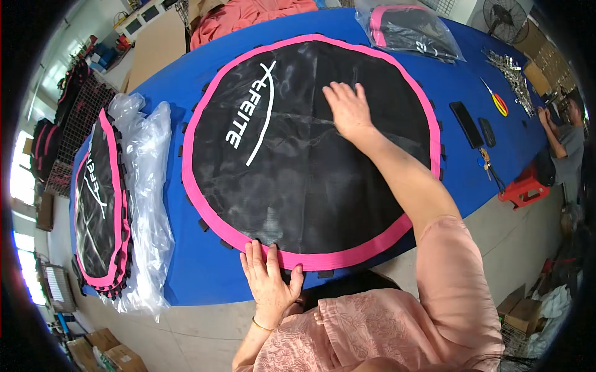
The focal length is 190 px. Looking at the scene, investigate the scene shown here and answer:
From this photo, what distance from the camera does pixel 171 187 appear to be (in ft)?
1.471

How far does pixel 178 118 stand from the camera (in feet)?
1.653

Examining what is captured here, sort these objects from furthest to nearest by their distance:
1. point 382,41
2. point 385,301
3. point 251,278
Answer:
1. point 382,41
2. point 251,278
3. point 385,301

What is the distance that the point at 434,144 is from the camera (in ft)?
1.365

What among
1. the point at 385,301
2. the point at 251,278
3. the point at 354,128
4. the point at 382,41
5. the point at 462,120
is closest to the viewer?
the point at 385,301

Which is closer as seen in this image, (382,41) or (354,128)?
(354,128)

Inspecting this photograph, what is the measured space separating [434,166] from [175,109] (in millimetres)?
810

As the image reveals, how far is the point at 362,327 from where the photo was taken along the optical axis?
20.3cm

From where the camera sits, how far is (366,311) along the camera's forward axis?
227 millimetres

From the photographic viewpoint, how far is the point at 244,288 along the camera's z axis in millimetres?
390

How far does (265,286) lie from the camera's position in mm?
335

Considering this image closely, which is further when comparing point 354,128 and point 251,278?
point 354,128

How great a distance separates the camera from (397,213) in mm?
394

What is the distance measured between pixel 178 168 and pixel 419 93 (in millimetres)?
744

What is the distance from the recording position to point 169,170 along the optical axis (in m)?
0.461

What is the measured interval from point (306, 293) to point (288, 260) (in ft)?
0.376

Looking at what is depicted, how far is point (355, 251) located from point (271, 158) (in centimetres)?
28.1

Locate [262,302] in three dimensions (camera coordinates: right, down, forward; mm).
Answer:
(-89, 247, 339)

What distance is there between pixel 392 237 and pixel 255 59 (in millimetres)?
675

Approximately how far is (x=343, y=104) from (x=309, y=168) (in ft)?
0.552

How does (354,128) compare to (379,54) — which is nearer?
(354,128)

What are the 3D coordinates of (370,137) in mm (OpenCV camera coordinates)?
(132, -96, 366)

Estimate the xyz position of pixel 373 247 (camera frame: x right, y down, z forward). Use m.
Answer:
(0.144, 0.134, 0.373)
